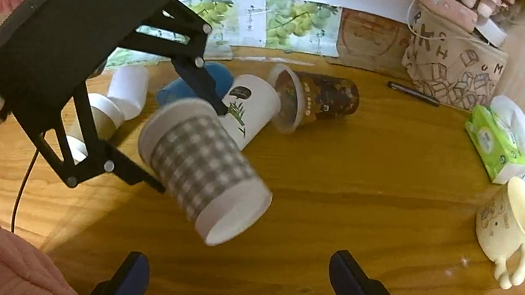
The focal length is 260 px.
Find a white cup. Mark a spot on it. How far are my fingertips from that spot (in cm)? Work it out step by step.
Where the fingertips would meet: at (242, 255), depth ≈ 12.9 cm
White cup: at (199, 164), depth ≈ 15.2 cm
Forward = object depth - fingertip depth = 15.2 - 12.9 = 2.3 cm
Right of the fingertips ≈ -2.5 cm
Down from the fingertips ≈ -4.8 cm
Total distance = sqrt(forward^2 + right^2 + down^2) = sqrt(2.3^2 + (-2.5)^2 + (-4.8)^2) = 5.9 cm
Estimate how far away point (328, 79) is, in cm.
30.2
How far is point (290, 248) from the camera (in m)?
0.252
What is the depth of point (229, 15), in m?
0.463
